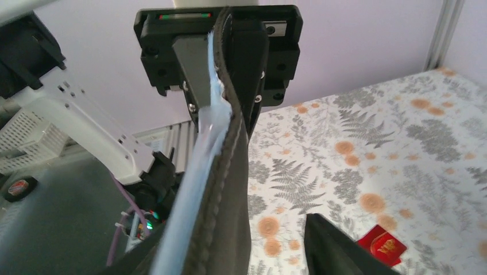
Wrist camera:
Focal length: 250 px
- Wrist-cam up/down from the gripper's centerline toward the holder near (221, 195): Up
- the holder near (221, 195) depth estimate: 5 centimeters
